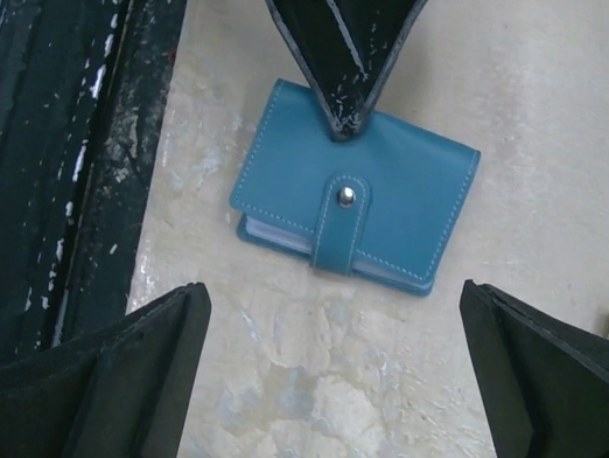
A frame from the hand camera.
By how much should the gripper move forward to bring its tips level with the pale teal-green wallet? ~0.087 meters
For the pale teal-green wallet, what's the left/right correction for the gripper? 0.008 meters right
